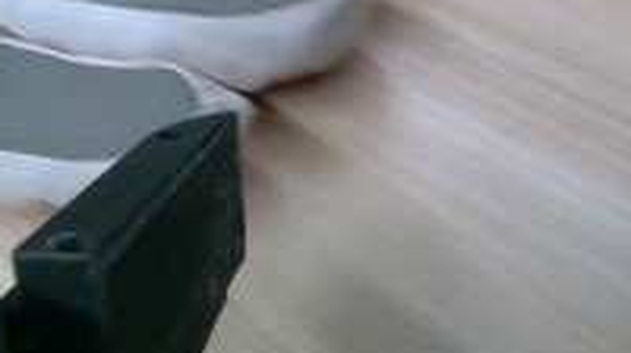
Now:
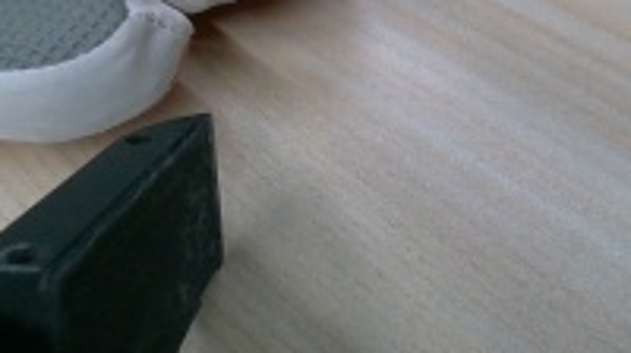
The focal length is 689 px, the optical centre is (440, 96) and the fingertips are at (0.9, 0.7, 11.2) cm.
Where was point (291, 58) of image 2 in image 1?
[337, 126]
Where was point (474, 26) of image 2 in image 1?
[495, 87]
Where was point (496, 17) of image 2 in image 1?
[515, 78]
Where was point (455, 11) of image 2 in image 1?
[478, 73]
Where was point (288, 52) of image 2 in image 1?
[333, 120]
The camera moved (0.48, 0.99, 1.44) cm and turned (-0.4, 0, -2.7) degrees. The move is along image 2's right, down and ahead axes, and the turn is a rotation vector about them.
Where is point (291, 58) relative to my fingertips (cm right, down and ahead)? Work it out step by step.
Same point in image 1: (337, 126)
Lens distortion: small
With the camera's turn undone = (337, 126) rotated by (0.4, 0, 2.7) degrees = (336, 116)
Parallax in y = 116 - 58 = 58 px
Pixels from centre = 116 - 96 = 20 px
Depth = (focal length * move down - pixels from centre * move ahead) / parallax = (689 * 0.99 - 20 * 1.44) / 58 = (682.11 - 28.8) / 58 = 653.31 / 58 = 11.3 cm
Right of the camera = (x - centre x) * depth / focal length = (291 - 440) * 11.3 / 689 = -2.4 cm
Down from the camera = (y - centre y) * depth / focal length = (58 - 96) * 11.3 / 689 = -0.6 cm
From the fingertips = (right, down, depth) - fingertips = (-2.4, -0.6, 11.3) - (0.9, 0.7, 11.2) = (-3.3, -1.3, 0.1) cm
Between the fingers? maybe
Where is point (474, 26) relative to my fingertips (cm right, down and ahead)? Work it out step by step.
Same point in image 1: (495, 87)
Lens distortion: small
With the camera's turn undone = (495, 87) rotated by (0.4, 0, 2.7) degrees = (495, 85)
Parallax in y = 85 - 26 = 59 px
Pixels from centre = 85 - 96 = -11 px
Depth = (focal length * move down - pixels from centre * move ahead) / parallax = (689 * 0.99 - (-11) * 1.44) / 59 = (682.11 - (-15.84)) / 59 = 697.95 / 59 = 11.8 cm
Right of the camera = (x - centre x) * depth / focal length = (474 - 440) * 11.8 / 689 = 0.6 cm
Down from the camera = (y - centre y) * depth / focal length = (26 - 96) * 11.8 / 689 = -1.2 cm
From the fingertips = (right, down, depth) - fingertips = (0.6, -1.2, 11.8) - (0.9, 0.7, 11.2) = (-0.3, -1.9, 0.6) cm
Between the fingers? maybe
